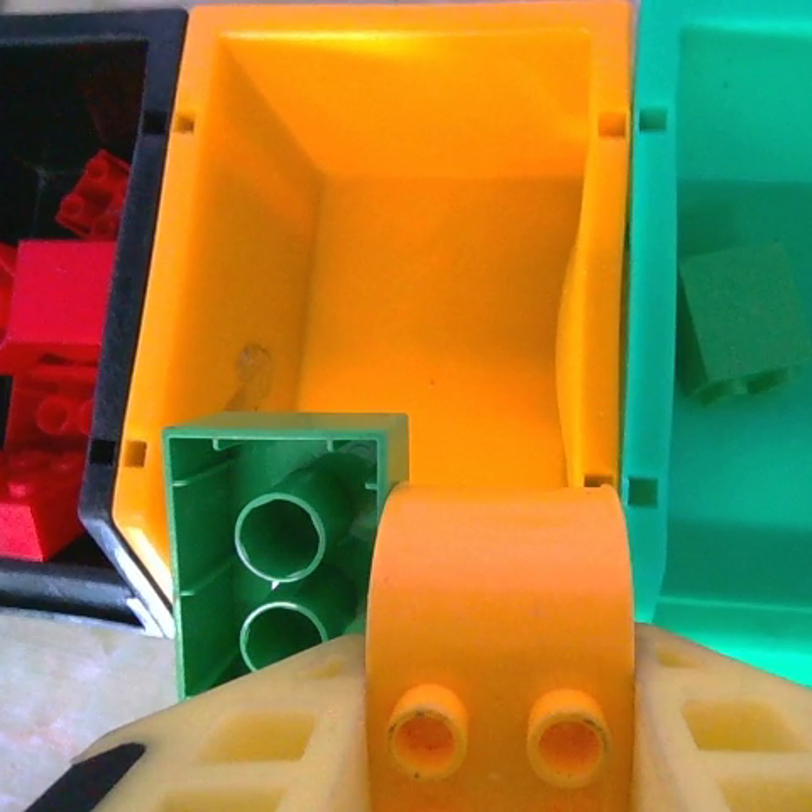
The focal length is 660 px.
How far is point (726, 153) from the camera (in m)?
0.21
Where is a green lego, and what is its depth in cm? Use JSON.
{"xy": [741, 329], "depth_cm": 19.4}
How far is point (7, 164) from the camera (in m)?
0.25
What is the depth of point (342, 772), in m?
0.06
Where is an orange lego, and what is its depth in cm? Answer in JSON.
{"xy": [489, 579], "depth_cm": 7.6}
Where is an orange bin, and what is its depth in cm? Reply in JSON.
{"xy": [396, 198], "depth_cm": 24.4}
